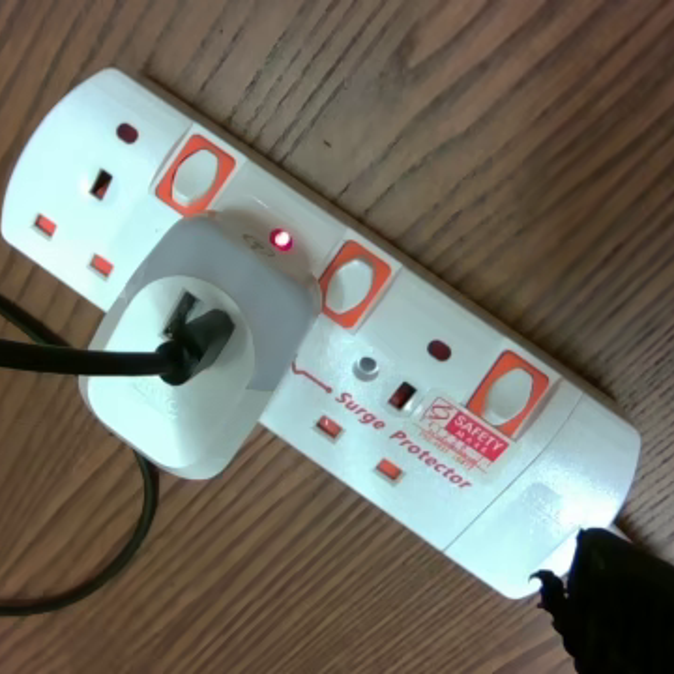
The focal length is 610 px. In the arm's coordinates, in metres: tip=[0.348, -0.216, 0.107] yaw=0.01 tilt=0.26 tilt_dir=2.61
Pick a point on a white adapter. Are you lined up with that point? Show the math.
White adapter: pixel (186, 424)
Where the gripper would land: (347, 367)
Gap right in the image: about -0.037 m
Gap up in the image: about -0.008 m
Image right, in the arm's axes = (cos(yaw), sin(yaw)) = (cos(0.01), sin(0.01)) = (1.000, 0.010)
Image up, in the arm's axes = (-sin(yaw), cos(yaw)) = (-0.010, 1.000)
Move = gap right * image right + gap up * image up = -0.037 * (1.000, 0.010) + (-0.008) * (-0.010, 1.000) = (-0.037, -0.008) m
Target = tip + move = (0.348, -0.216) + (-0.037, -0.008) = (0.311, -0.224) m
Distance to move = sqrt((-0.037)^2 + (-0.008)^2) = 0.038 m
Lined up (within 0.02 m)? 0.038 >= 0.02, so no
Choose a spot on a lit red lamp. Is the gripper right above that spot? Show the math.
Lit red lamp: pixel (281, 238)
Where the gripper would land: (347, 367)
Gap right in the image: about -0.021 m
Gap up in the image: about 0.036 m
Image right, in the arm's axes = (cos(yaw), sin(yaw)) = (cos(0.01), sin(0.01)) = (1.000, 0.010)
Image up, in the arm's axes = (-sin(yaw), cos(yaw)) = (-0.010, 1.000)
Move = gap right * image right + gap up * image up = -0.021 * (1.000, 0.010) + 0.036 * (-0.010, 1.000) = (-0.021, 0.036) m
Target = tip + move = (0.348, -0.216) + (-0.021, 0.036) = (0.327, -0.180) m
Distance to move = sqrt((-0.021)^2 + 0.036^2) = 0.042 m
Lined up (within 0.02 m)? 0.042 >= 0.02, so no
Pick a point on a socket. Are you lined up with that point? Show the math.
Socket: pixel (470, 405)
Where the gripper would land: (347, 367)
Gap right in the image: about 0.035 m
Gap up in the image: about -0.008 m
Image right, in the arm's axes = (cos(yaw), sin(yaw)) = (cos(0.01), sin(0.01)) = (1.000, 0.010)
Image up, in the arm's axes = (-sin(yaw), cos(yaw)) = (-0.010, 1.000)
Move = gap right * image right + gap up * image up = 0.035 * (1.000, 0.010) + (-0.008) * (-0.010, 1.000) = (0.035, -0.008) m
Target = tip + move = (0.348, -0.216) + (0.035, -0.008) = (0.383, -0.224) m
Distance to move = sqrt(0.035^2 + (-0.008)^2) = 0.036 m
Lined up (within 0.02 m)? 0.036 >= 0.02, so no
